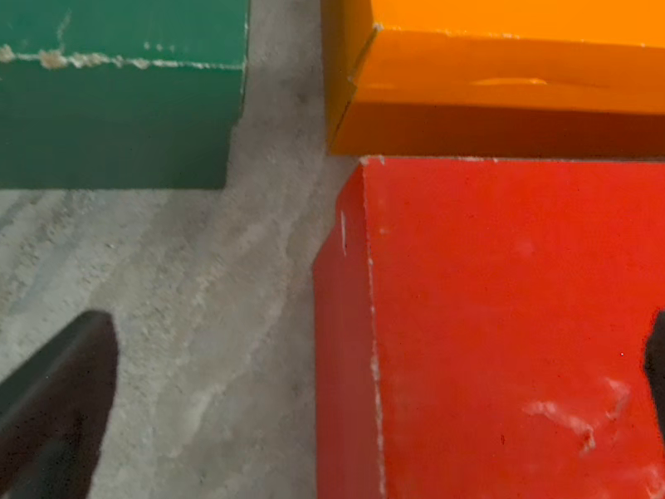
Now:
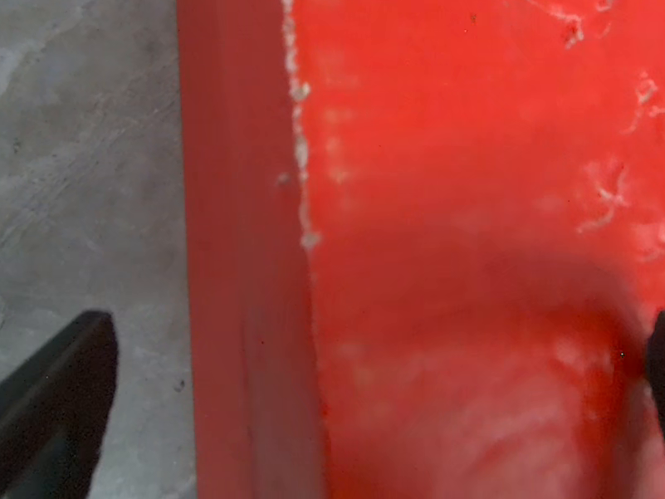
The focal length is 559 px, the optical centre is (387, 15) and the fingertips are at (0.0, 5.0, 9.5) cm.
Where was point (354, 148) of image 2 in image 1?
out of view
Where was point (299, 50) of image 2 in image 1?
[387, 478]
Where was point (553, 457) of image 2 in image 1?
out of view
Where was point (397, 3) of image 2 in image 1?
[450, 436]
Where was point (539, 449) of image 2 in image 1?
out of view
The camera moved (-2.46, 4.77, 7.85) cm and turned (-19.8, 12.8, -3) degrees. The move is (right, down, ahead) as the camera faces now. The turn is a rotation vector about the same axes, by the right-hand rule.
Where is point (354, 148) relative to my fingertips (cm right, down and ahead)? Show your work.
Same point in image 1: out of view, so can't triangulate
Depth by eye ≈ 8.0 cm
Right of the camera = (x - centre x) × depth / focal length = (354 - 387) × 8.0 / 559 = -0.5 cm
Down from the camera = (y - centre y) × depth / focal length = (148 - 15) × 8.0 / 559 = 1.9 cm
From the fingertips = (right, down, depth) - fingertips = (-0.5, 1.9, 8.0) - (0.0, 5.0, 9.5) = (-0.5, -3.1, -1.5) cm
Would closing now pinch that exact spot? no
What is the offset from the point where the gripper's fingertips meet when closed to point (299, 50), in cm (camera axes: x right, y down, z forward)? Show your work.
Same point in image 1: (387, 478)
Lens distortion: small, but non-square pixels can throw off triangulation
Depth by eye ≈ 7.9 cm
Right of the camera = (x - centre x) × depth / focal length = (299 - 387) × 7.9 / 559 = -1.2 cm
Down from the camera = (y - centre y) × depth / focal length = (50 - 15) × 7.9 / 559 = 0.5 cm
From the fingertips = (right, down, depth) - fingertips = (-1.2, 0.5, 7.9) - (0.0, 5.0, 9.5) = (-1.2, -4.5, -1.6) cm
Would closing now pinch that exact spot? no
